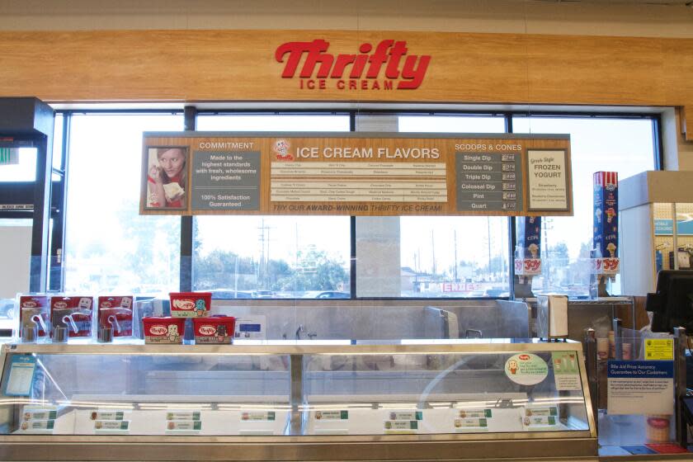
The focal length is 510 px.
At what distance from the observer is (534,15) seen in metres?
4.36

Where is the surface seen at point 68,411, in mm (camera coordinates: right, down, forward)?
(-1194, 775, 2191)

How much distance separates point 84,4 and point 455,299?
4000mm

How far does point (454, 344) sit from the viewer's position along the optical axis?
2230 millimetres

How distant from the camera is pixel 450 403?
226 cm

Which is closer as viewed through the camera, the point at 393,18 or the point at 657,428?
the point at 657,428

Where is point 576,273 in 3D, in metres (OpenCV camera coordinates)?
(1.82, 0.34, 4.04)

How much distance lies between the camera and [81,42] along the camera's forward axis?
13.4ft

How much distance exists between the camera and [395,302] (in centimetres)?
357

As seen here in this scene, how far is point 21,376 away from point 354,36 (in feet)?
10.7

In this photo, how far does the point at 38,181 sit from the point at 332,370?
3.08 metres

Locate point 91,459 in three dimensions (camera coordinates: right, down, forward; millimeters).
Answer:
(-1021, 912, 2037)

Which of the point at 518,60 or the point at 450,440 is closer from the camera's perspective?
the point at 450,440

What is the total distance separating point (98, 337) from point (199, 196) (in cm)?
96

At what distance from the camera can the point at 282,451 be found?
2.04m

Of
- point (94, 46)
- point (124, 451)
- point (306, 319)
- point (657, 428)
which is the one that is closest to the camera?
point (124, 451)

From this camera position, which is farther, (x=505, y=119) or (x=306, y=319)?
(x=505, y=119)

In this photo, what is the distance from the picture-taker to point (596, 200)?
421 centimetres

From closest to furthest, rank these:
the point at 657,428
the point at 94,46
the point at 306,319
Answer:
the point at 657,428, the point at 306,319, the point at 94,46

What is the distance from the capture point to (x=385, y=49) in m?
4.12

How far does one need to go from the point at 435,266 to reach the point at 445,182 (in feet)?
4.35

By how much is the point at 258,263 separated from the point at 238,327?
0.42m

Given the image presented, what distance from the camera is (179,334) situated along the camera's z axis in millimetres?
2234
